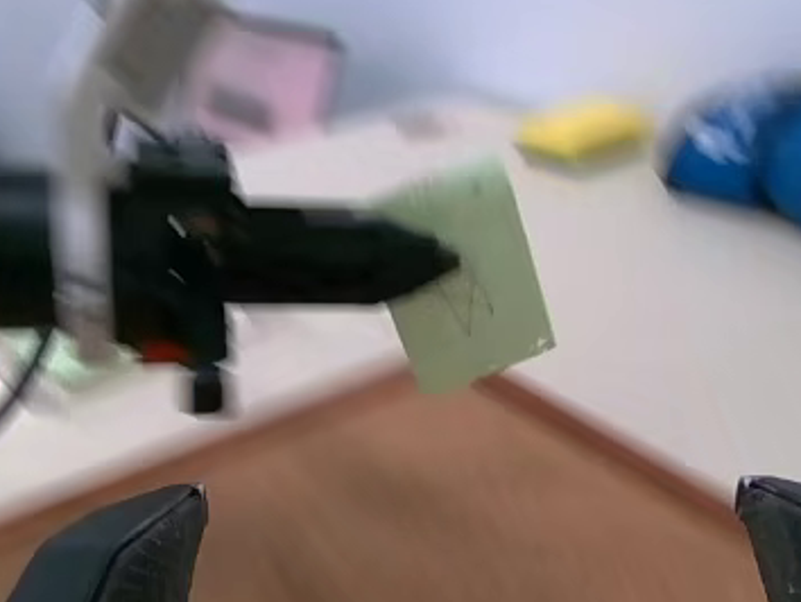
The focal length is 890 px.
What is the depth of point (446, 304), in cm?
29.0
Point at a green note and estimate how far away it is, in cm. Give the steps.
Position in the image: (469, 274)
Endpoints: (427, 178), (492, 373)
Size in the image = sqrt((492 - 427)**2 + (373 - 178)**2) = 206 px
Actual size ~ 6.6 cm
Depth = focal length * actual size / size in the image = 890 * 6.6 / 206 = 28.5 cm
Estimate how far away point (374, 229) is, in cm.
26.8
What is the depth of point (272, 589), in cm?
32.3
